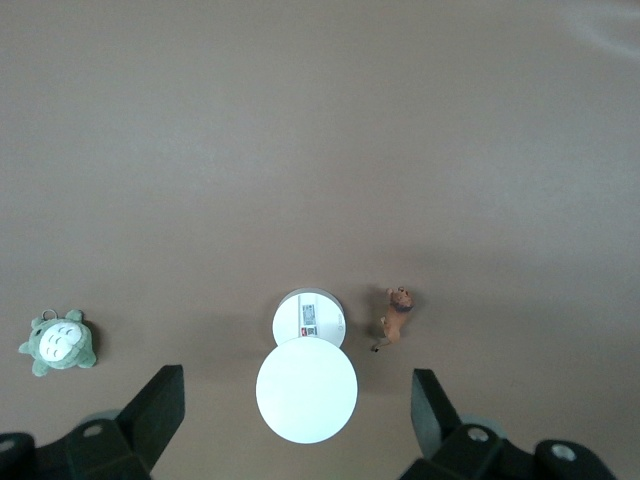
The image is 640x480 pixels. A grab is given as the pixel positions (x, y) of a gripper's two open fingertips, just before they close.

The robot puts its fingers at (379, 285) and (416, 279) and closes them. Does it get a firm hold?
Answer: No

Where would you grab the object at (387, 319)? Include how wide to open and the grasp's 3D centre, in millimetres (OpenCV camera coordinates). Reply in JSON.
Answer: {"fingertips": [[382, 308], [415, 308]], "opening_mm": 53, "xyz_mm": [120, 102, 617]}

